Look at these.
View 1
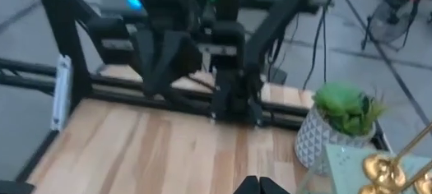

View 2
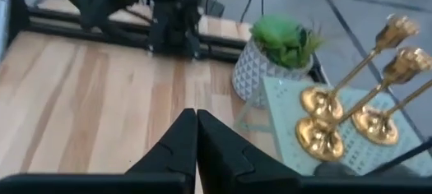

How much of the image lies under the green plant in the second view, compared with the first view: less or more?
More.
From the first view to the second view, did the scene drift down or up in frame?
Up.
